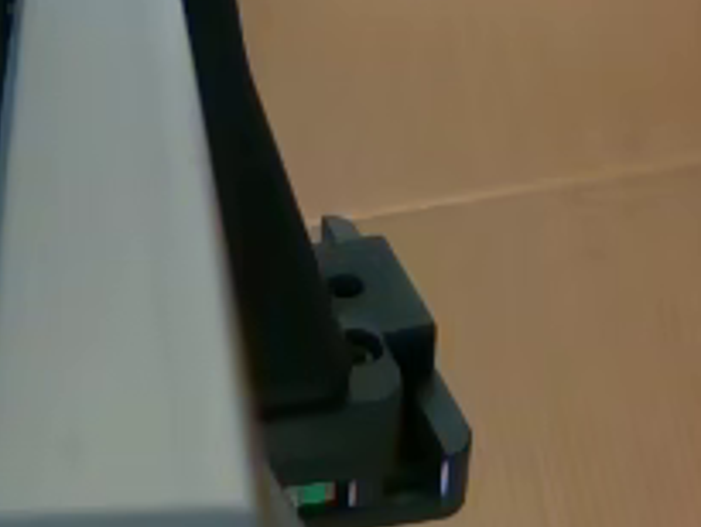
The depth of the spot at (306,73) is 78.5 cm.
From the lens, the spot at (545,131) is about 76.6 cm away.
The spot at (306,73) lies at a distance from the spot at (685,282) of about 27.3 cm.
